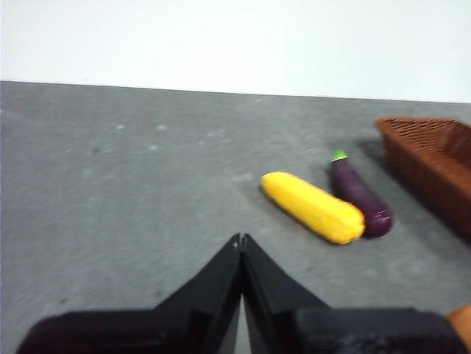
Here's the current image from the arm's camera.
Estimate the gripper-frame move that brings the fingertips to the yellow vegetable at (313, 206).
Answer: Right by 7.9 centimeters; down by 8.6 centimeters; forward by 21.6 centimeters
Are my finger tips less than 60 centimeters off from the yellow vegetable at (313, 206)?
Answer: Yes
